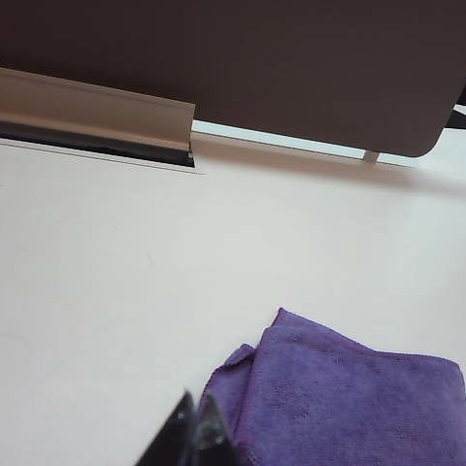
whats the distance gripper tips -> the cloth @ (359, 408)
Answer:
Approx. 20.9 cm.
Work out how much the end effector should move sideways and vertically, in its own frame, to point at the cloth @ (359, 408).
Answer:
8.2 cm right; 14.7 cm down.
